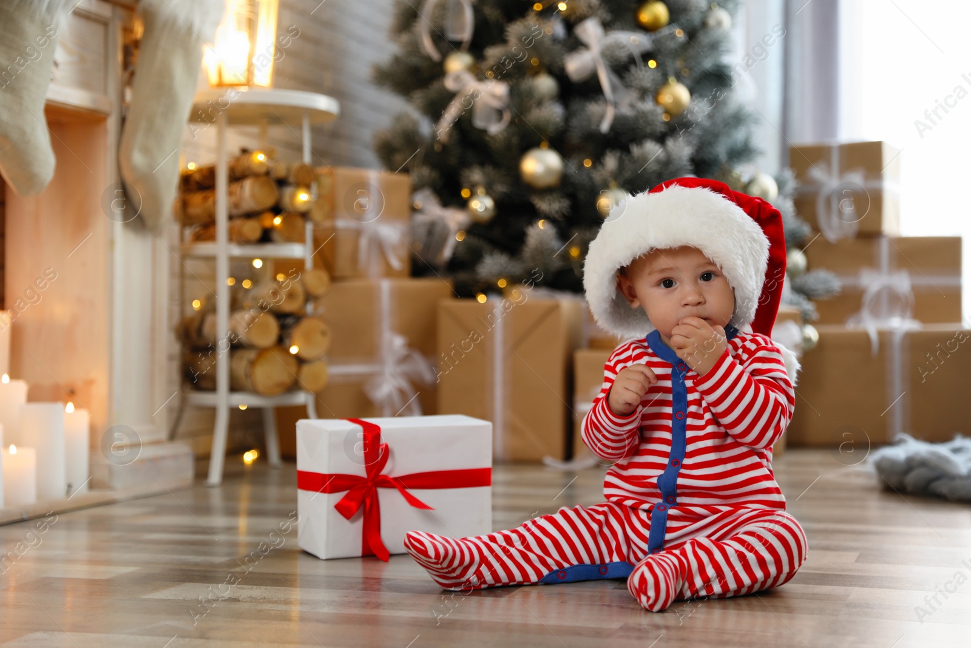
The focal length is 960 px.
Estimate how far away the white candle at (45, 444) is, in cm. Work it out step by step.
Edges: (41, 403), (44, 500)
Actual size ≈ 19.3 cm
Size in pixels = √((44 - 41)² + (500 - 403)²) = 97 px
Depth = focal length · actual size / size in pixels = 960 · 19.3 / 97 = 191.0 cm
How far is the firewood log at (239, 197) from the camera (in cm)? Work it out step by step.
Edges: (175, 210), (278, 189)
Actual size ≈ 25.2 cm
Size in pixels = √((278 - 175)² + (210 - 189)²) = 105 px
Depth = focal length · actual size / size in pixels = 960 · 25.2 / 105 = 230.4 cm
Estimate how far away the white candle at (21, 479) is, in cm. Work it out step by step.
Edges: (13, 445), (14, 506)
Actual size ≈ 11.6 cm
Size in pixels = √((14 - 13)² + (506 - 445)²) = 61 px
Depth = focal length · actual size / size in pixels = 960 · 11.6 / 61 = 182.6 cm
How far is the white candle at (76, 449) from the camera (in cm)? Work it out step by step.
Edges: (70, 402), (70, 496)
Actual size ≈ 19.6 cm
Size in pixels = 496 - 402 = 94 px
Depth = focal length · actual size / size in pixels = 960 · 19.6 / 94 = 200.2 cm
